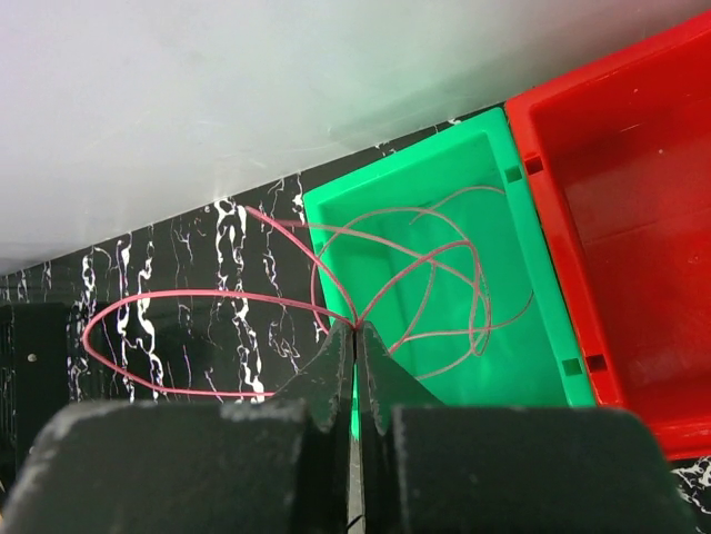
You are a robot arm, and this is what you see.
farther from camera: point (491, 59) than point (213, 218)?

no

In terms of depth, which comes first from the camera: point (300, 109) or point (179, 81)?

point (179, 81)

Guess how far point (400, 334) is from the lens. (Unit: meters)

roughly 0.299m

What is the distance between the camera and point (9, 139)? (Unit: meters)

roughly 0.245m

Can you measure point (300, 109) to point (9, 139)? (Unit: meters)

roughly 0.166m

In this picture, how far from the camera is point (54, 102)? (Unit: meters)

roughly 0.215m

